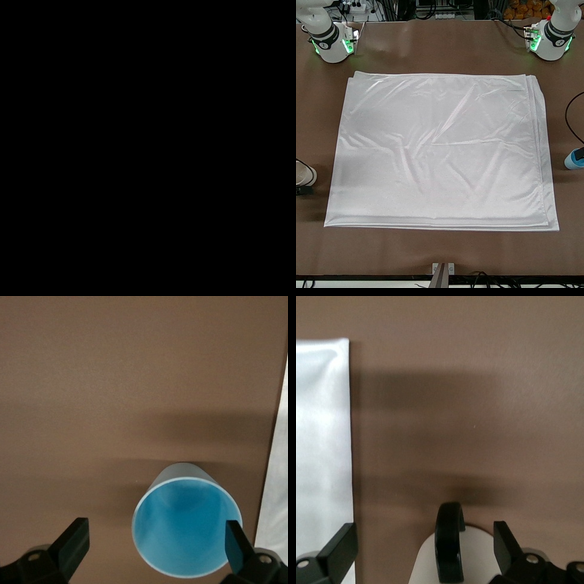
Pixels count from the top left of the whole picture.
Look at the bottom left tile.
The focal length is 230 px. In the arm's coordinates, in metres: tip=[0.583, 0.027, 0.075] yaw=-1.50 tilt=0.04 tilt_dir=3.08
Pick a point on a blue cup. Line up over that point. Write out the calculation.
Blue cup: at (187, 527)
Going straight down, the gripper lands at: (162, 492)
Error right in the image ≈ 0.023 m
Error up in the image ≈ -0.027 m
Image right, in the arm's axes = (cos(yaw), sin(yaw)) = (cos(-1.50), sin(-1.50)) = (0.071, -0.997)
Image up, in the arm's axes = (-sin(yaw), cos(yaw)) = (0.997, 0.071)
Move = error right · image right + error up · image up = 0.023 · (0.071, -0.997) + (-0.027) · (0.997, 0.071) = (-0.025, -0.025) m
New position = tip + move = (0.583, 0.027) + (-0.025, -0.025) = (0.558, 0.002) m
Distance to move = √((-0.025)² + (-0.025)²) = 0.035 m
Lined up before moving (within 0.02 m)? 0.035 ≥ 0.02, so no
